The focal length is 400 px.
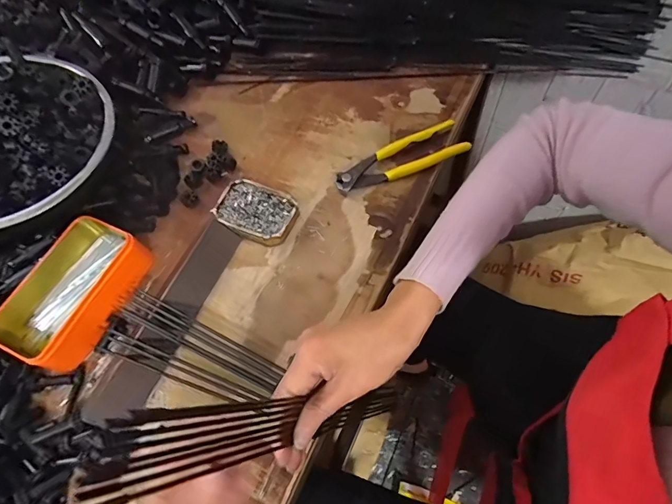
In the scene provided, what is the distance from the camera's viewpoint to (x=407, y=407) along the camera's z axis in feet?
3.35

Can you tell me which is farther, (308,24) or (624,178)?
(308,24)

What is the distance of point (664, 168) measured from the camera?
0.29 m

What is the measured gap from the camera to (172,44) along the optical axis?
22.16 inches

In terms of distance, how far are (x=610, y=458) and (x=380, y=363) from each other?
0.16m

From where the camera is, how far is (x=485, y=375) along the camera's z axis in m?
0.54

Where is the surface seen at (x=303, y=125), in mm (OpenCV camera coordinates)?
(-40, -163, 528)

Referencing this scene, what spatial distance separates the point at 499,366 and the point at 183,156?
49.6cm

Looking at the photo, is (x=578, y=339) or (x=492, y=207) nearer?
(x=492, y=207)

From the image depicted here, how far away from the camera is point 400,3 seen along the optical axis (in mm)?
548

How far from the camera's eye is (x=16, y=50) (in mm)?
524

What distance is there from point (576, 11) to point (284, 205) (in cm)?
45.4

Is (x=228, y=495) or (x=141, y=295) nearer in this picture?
(x=228, y=495)

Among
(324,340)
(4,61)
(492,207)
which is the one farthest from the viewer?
(4,61)

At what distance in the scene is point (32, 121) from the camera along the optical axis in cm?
42.8

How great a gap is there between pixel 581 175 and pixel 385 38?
34.6 centimetres

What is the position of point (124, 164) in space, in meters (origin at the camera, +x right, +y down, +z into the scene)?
(-0.252, -0.105, 0.504)

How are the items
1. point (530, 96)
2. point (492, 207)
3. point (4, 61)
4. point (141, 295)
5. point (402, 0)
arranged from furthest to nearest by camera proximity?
point (530, 96) → point (402, 0) → point (4, 61) → point (141, 295) → point (492, 207)

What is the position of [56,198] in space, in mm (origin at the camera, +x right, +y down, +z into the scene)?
(-271, -53, 413)

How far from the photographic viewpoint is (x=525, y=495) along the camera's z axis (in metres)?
0.42

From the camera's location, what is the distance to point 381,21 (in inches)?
21.65

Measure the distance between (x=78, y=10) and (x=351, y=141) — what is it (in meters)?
0.41

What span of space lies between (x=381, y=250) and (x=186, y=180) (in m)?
0.25
